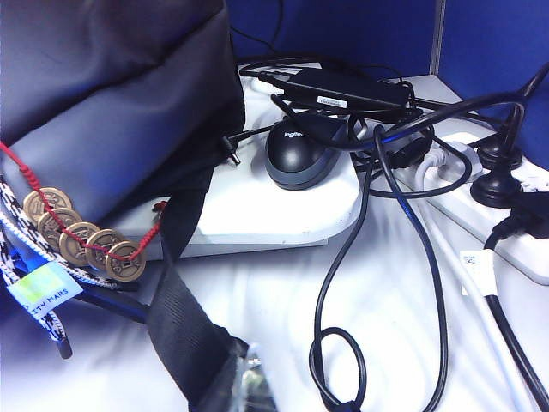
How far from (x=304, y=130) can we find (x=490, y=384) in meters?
0.207

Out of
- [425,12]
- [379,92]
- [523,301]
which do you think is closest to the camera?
[523,301]

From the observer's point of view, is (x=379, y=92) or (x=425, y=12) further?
(x=425, y=12)

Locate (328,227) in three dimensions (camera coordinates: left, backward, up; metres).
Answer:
(-0.034, -0.274, -0.016)

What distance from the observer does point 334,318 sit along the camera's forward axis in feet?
0.885

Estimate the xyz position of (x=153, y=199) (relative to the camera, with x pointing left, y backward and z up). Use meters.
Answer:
(0.101, -0.311, 0.004)

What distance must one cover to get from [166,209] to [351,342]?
158 millimetres

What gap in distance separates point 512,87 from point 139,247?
17.87 inches

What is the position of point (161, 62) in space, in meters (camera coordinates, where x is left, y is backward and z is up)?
(0.079, -0.264, 0.096)

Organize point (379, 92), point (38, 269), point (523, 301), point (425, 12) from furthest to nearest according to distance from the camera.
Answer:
point (425, 12) → point (379, 92) → point (523, 301) → point (38, 269)

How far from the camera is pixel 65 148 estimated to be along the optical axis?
0.232 metres

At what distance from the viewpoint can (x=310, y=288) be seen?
29.6cm

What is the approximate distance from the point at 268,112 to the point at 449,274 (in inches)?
10.17

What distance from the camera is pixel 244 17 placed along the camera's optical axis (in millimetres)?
621

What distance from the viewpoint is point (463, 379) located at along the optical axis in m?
0.224

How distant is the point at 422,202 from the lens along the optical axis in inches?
13.79

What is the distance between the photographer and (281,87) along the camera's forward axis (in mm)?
458

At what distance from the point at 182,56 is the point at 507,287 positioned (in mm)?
276

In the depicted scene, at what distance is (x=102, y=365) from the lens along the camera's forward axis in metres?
0.259

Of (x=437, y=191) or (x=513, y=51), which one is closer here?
(x=437, y=191)

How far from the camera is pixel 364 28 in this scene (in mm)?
632

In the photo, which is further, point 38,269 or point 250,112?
point 250,112

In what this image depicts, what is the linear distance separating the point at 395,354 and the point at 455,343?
3.8 centimetres
